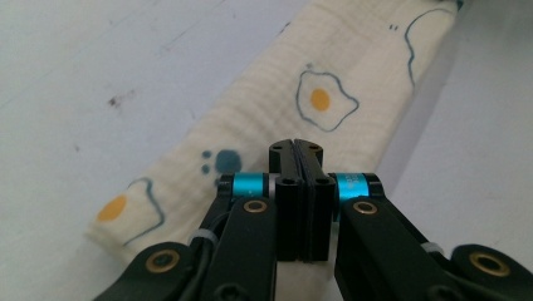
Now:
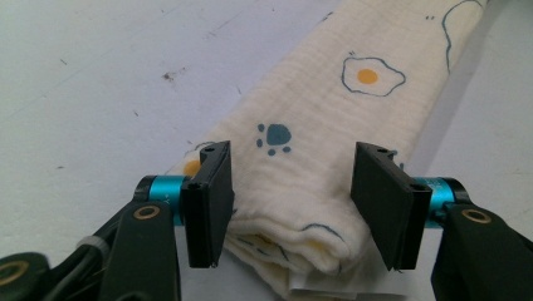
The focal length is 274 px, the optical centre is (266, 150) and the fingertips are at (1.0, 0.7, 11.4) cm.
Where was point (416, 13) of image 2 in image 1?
[381, 19]
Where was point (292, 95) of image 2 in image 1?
[243, 119]
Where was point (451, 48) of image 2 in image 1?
[414, 59]
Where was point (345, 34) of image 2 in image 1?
[302, 44]
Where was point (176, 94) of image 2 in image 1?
[123, 123]
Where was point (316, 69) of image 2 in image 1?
[269, 86]
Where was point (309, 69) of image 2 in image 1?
[262, 87]
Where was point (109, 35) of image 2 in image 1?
[50, 54]
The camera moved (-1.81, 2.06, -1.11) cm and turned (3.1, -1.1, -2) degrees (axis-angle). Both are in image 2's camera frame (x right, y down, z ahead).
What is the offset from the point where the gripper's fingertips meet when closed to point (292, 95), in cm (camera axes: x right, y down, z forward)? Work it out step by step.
Match in image 1: (243, 119)
Lens distortion: small
With the camera's turn undone = (243, 119) rotated by (-3.1, 1.1, 2) degrees = (249, 133)
Shift in x = 249 - 292 = -43 px
Pixels from centre = 249 - 266 = -17 px
Depth = (focal length * move right - pixels from centre * move ahead) / shift = (274 * (-1.81) - (-17) * (-1.11)) / (-43) = (-495.94 - 18.87) / (-43) = -514.81 / (-43) = 12.0 cm
Right of the camera = (x - centre x) * depth / focal length = (292 - 266) * 12.0 / 274 = 1.1 cm
Down from the camera = (y - centre y) * depth / focal length = (95 - 150) * 12.0 / 274 = -2.4 cm
Offset = (right, down, depth) - fingertips = (1.1, -2.4, 12.0) - (1.0, 0.7, 11.4) = (0.1, -3.1, 0.6) cm
Between the fingers? no
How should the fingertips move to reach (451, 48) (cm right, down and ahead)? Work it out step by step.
Match in image 1: (414, 59)
Lens distortion: small
With the camera's turn undone = (414, 59) rotated by (-3.1, 1.1, 2) degrees = (421, 80)
Shift in y = 80 - 48 = 32 px
Pixels from centre = 80 - 150 = -70 px
Depth = (focal length * move down - pixels from centre * move ahead) / shift = (274 * 2.06 - (-70) * (-1.11)) / 32 = (564.44 - 77.7) / 32 = 486.74 / 32 = 15.2 cm
Right of the camera: about 10.4 cm
Down from the camera: about -5.8 cm
Offset = (right, down, depth) - fingertips = (10.4, -5.8, 15.2) - (1.0, 0.7, 11.4) = (9.4, -6.5, 3.8) cm
Between the fingers? no
